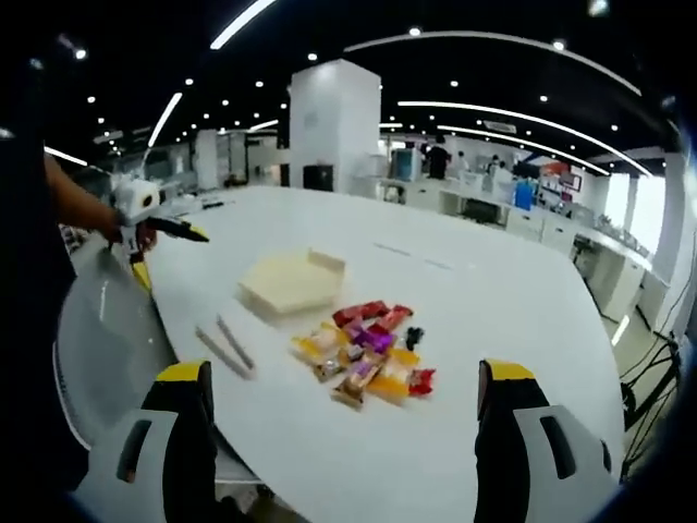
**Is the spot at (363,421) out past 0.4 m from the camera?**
no

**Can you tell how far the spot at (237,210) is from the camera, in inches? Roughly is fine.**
43 in

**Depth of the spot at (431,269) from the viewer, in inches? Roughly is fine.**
22 in

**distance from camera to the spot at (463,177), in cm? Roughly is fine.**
212 cm

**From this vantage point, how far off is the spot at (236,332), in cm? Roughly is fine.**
33 cm

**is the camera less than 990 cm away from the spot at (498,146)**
yes

